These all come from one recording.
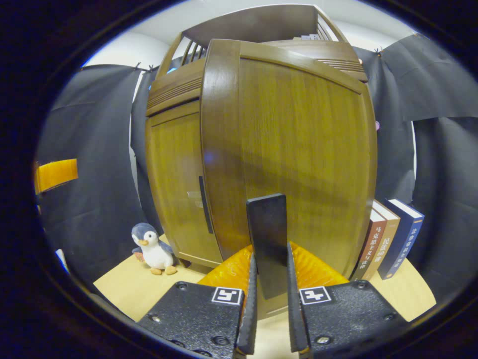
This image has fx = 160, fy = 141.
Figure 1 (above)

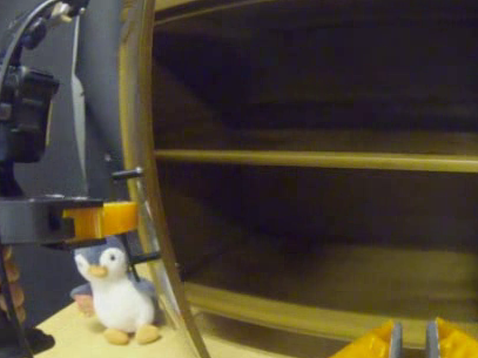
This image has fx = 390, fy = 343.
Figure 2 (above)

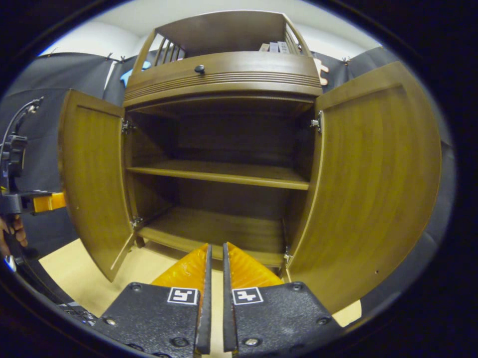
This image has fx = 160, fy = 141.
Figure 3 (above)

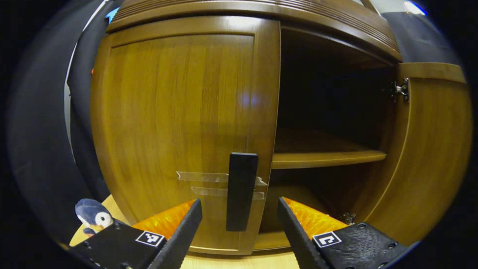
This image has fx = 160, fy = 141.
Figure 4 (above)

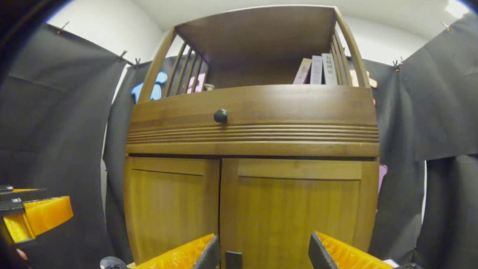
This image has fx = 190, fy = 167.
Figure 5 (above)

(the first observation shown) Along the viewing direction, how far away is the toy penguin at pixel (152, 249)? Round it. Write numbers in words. forty-eight centimetres
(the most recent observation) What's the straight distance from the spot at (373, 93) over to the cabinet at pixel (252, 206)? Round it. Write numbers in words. one hundred five centimetres
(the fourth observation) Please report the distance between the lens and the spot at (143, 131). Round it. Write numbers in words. seventeen centimetres
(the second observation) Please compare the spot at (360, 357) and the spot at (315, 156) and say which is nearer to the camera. the spot at (360, 357)
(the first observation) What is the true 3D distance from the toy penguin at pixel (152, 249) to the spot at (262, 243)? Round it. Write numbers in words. fifty-five centimetres
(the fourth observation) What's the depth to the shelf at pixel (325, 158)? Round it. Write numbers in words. twenty-one centimetres
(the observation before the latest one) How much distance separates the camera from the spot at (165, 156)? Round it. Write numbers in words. nineteen centimetres
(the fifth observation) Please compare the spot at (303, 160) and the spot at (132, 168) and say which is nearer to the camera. the spot at (303, 160)
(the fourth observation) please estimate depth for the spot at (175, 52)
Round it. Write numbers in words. fifteen centimetres
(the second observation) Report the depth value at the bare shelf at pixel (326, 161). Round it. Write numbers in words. forty-one centimetres
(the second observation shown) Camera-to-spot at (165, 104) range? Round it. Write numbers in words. sixty-two centimetres
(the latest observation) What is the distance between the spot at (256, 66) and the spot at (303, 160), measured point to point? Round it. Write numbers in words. seventy centimetres
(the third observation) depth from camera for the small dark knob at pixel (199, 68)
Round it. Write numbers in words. twenty-nine centimetres
